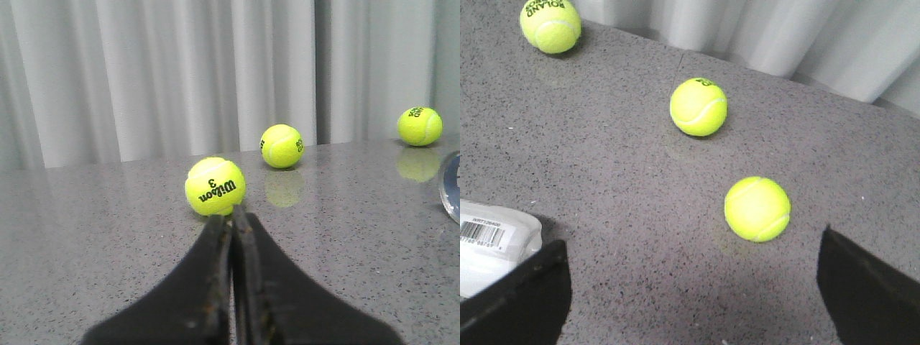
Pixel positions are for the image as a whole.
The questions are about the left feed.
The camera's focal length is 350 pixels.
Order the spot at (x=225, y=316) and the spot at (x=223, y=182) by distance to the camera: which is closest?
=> the spot at (x=225, y=316)
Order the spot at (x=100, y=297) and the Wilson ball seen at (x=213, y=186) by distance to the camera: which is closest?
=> the spot at (x=100, y=297)
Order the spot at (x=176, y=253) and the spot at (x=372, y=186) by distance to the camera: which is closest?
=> the spot at (x=176, y=253)
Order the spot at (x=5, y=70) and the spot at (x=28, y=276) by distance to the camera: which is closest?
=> the spot at (x=28, y=276)
